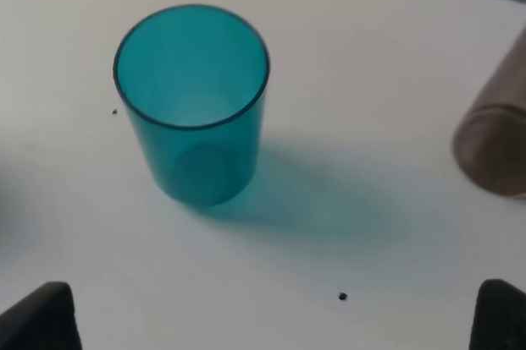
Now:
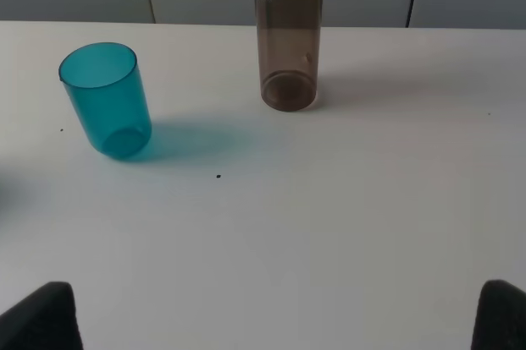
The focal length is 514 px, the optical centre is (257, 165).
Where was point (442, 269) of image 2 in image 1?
out of view
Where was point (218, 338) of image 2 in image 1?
out of view
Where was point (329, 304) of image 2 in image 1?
out of view
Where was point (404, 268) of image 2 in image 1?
out of view
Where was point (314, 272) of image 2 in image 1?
out of view
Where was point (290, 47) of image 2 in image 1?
out of view
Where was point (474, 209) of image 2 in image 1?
out of view
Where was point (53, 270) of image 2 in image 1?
out of view
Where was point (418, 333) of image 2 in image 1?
out of view
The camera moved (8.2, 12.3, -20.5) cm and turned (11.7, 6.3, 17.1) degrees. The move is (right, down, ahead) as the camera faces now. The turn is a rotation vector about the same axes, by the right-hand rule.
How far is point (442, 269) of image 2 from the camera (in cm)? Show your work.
Same point in image 1: out of view, so can't triangulate
Depth: about 39.1 cm
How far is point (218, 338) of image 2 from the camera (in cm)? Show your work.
Same point in image 1: out of view, so can't triangulate
Depth: about 35.7 cm
